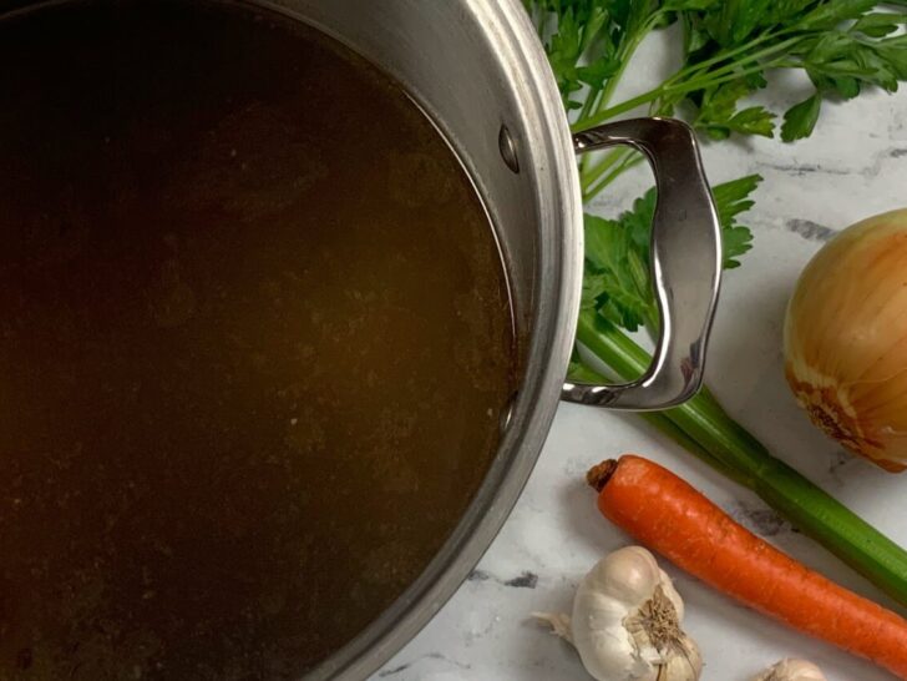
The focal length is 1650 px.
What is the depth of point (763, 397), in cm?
68.0
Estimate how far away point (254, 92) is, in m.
0.620
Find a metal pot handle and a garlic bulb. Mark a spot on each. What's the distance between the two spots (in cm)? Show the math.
Metal pot handle: at (668, 263), depth ≈ 56.9 cm
Garlic bulb: at (791, 671), depth ≈ 65.0 cm
Difference in the image plane ≈ 16.8 cm
Depth difference = 65.0 - 56.9 = 8.1 cm
Distance = sqrt(difference in the image plane^2 + depth difference^2) = sqrt(16.8^2 + 8.1^2) = 18.7 cm
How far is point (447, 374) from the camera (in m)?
0.595
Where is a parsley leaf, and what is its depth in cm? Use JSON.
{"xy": [632, 253], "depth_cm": 64.4}
